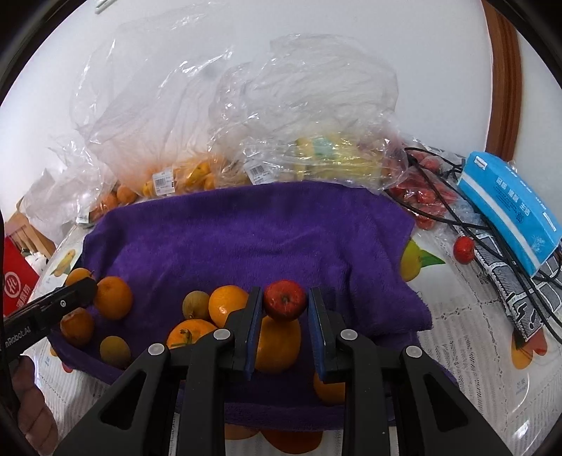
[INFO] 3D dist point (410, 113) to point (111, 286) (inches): 20
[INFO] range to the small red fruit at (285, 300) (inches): 4
